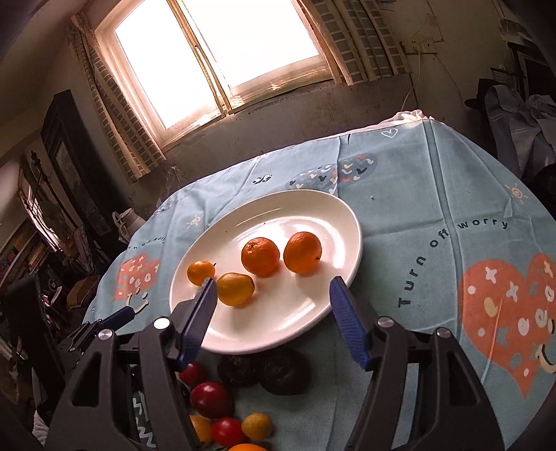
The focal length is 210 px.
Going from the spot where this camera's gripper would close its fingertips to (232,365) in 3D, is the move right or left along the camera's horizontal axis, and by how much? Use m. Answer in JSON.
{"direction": "left", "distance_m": 0.040}

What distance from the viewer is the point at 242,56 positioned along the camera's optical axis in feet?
2.505

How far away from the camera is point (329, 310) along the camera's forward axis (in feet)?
0.512

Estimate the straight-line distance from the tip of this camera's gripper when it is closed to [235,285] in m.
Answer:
0.100

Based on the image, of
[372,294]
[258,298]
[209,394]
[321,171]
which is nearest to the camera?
[209,394]

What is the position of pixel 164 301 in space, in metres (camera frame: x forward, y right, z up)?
(0.282, -0.169, -0.115)

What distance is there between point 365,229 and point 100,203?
167.1cm

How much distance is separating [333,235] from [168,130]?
4.081ft

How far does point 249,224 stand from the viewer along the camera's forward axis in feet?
1.131

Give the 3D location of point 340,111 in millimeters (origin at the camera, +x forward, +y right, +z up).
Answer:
(863, 302, 539)

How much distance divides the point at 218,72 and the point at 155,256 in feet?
2.955

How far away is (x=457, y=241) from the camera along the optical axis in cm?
15.9

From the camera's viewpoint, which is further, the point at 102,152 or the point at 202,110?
the point at 102,152

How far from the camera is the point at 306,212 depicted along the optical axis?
0.301 metres

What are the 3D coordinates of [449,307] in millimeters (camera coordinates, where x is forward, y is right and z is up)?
(125, 146, -67)

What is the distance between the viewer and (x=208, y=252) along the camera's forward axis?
32.9 cm

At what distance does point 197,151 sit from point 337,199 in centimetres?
104.7

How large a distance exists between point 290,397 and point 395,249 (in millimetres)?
175

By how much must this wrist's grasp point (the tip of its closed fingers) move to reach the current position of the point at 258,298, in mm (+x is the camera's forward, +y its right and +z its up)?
(100, -20, -44)

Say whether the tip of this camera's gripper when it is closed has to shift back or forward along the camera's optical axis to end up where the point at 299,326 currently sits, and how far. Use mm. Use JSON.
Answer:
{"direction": "forward", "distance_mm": 38}

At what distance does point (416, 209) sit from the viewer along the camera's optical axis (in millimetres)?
217

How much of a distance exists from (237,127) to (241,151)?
13.5 cm

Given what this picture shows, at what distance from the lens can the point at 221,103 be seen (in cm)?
87.5

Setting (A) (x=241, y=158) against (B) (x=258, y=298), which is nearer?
(B) (x=258, y=298)

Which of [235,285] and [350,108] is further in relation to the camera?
[350,108]

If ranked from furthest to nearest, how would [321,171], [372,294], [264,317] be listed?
1. [321,171]
2. [264,317]
3. [372,294]

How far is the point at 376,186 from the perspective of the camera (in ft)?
0.913
